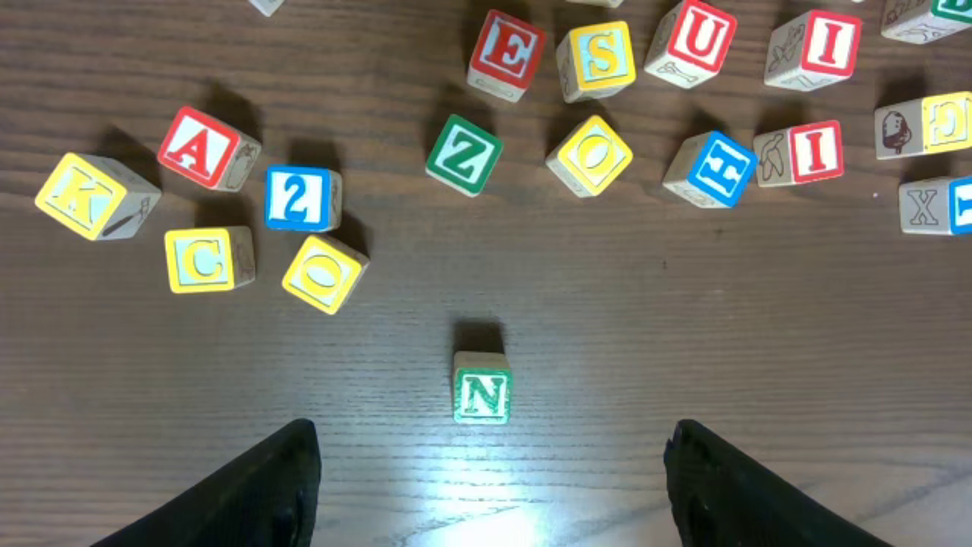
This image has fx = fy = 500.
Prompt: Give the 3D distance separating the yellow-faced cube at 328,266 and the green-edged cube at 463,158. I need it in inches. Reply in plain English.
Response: In the real scene, the yellow-faced cube at 328,266 and the green-edged cube at 463,158 are separated by 3.3 inches, point to point.

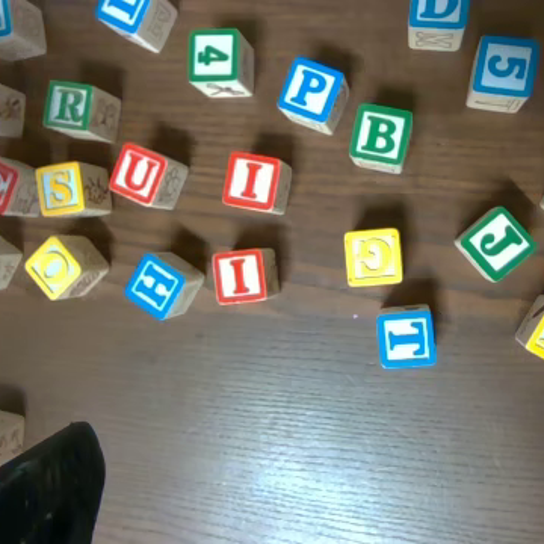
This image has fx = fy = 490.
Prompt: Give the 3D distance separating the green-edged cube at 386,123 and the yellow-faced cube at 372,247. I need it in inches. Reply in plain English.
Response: In the real scene, the green-edged cube at 386,123 and the yellow-faced cube at 372,247 are separated by 2.7 inches, point to point.

